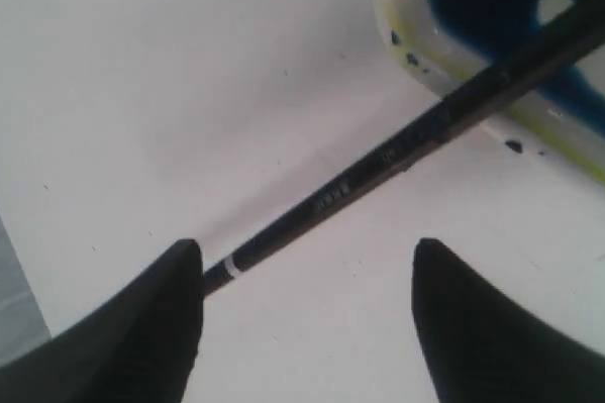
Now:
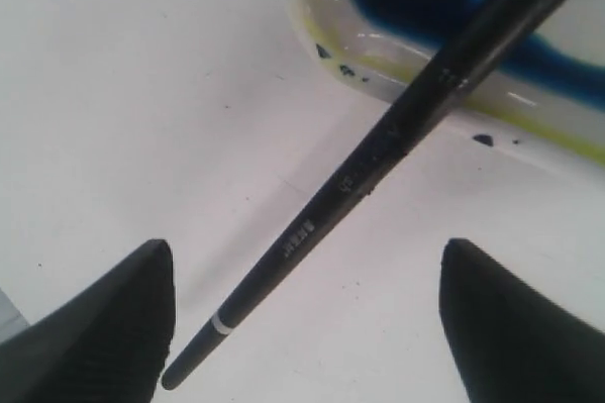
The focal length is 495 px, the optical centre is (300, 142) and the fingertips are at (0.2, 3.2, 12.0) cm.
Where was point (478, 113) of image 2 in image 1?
[513, 122]
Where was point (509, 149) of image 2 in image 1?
[534, 159]
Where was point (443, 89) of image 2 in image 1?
[498, 88]
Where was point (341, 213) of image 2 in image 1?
[377, 181]
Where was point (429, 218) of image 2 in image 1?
[445, 209]
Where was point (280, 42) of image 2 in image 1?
[353, 25]
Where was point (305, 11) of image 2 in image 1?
[390, 1]
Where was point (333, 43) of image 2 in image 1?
[407, 34]
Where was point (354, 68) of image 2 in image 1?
[419, 59]
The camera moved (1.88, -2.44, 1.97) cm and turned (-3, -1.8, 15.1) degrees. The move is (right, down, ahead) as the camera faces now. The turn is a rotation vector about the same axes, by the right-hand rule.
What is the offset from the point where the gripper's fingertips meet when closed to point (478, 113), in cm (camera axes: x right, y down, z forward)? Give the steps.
In image 1: (513, 122)
Lens distortion: small
Corrected for the turn = (513, 122) rotated by (3, 1.8, -15.1) degrees = (517, 38)
Parallax in y = 38 - 113 = -75 px
Pixels from centre = 38 - 142 = -104 px
Depth = (focal length × move down - pixels from centre × move ahead) / parallax = (495 × (-2.44) - (-104) × 1.97) / (-75) = (-1207.8 - (-204.88)) / (-75) = -1002.92 / (-75) = 13.4 cm
Right of the camera = (x - centre x) × depth / focal length = (478 - 300) × 13.4 / 495 = 4.8 cm
Down from the camera = (y - centre y) × depth / focal length = (113 - 142) × 13.4 / 495 = -0.8 cm
From the fingertips = (right, down, depth) - fingertips = (4.8, -0.8, 13.4) - (0.2, 3.2, 12.0) = (4.6, -4.0, 1.4) cm
Between the fingers? no
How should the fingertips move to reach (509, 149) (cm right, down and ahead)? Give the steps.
In image 1: (534, 159)
Lens distortion: small
Corrected for the turn = (534, 159) rotated by (3, 1.8, -15.1) degrees = (547, 69)
Parallax in y = 69 - 149 = -80 px
Pixels from centre = 69 - 142 = -73 px
Depth = (focal length × move down - pixels from centre × move ahead) / parallax = (495 × (-2.44) - (-73) × 1.97) / (-80) = (-1207.8 - (-143.81)) / (-80) = -1063.99 / (-80) = 13.3 cm
Right of the camera = (x - centre x) × depth / focal length = (509 - 300) × 13.3 / 495 = 5.6 cm
Down from the camera = (y - centre y) × depth / focal length = (149 - 142) × 13.3 / 495 = 0.2 cm
From the fingertips = (right, down, depth) - fingertips = (5.6, 0.2, 13.3) - (0.2, 3.2, 12.0) = (5.4, -3.0, 1.3) cm
Between the fingers? no
